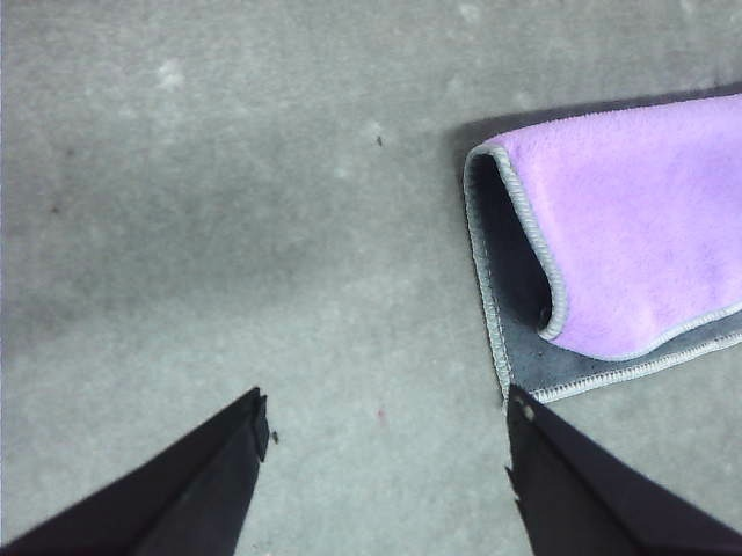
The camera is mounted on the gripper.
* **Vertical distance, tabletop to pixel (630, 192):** 2.1 cm
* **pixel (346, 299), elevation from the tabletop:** 0.0 cm
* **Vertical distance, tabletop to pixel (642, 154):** 2.6 cm
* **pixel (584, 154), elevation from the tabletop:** 2.8 cm
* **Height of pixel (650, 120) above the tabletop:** 2.6 cm
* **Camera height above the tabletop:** 20.7 cm
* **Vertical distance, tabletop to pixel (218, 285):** 0.0 cm
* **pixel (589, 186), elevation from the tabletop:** 2.6 cm
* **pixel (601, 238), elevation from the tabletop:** 2.0 cm
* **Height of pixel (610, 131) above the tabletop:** 2.8 cm
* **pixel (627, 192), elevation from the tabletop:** 2.1 cm
